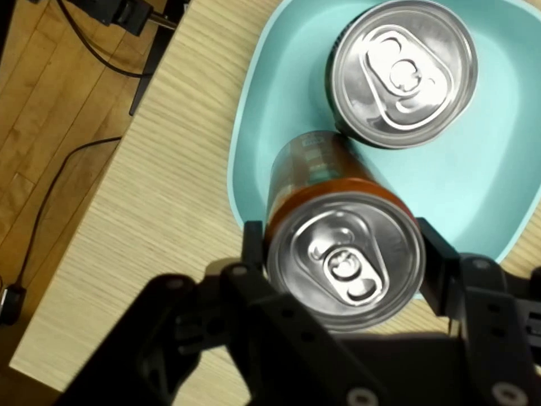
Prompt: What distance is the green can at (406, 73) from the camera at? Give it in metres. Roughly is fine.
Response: 0.16 metres

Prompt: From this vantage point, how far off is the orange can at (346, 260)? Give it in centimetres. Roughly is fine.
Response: 14 centimetres

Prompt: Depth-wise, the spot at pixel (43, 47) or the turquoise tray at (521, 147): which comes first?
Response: The turquoise tray at (521, 147)

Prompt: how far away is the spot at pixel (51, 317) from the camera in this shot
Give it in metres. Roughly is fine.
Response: 0.31 metres

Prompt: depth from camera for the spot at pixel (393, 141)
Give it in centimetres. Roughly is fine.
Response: 17 centimetres

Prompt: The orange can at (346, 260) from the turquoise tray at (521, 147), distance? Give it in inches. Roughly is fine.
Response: 8 inches

